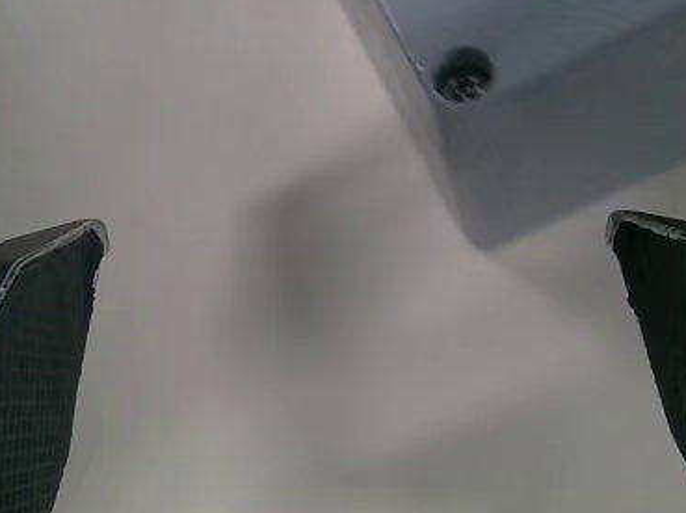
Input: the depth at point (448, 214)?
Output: 151 mm
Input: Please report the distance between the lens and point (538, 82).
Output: 90 mm
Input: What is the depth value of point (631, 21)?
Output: 88 mm
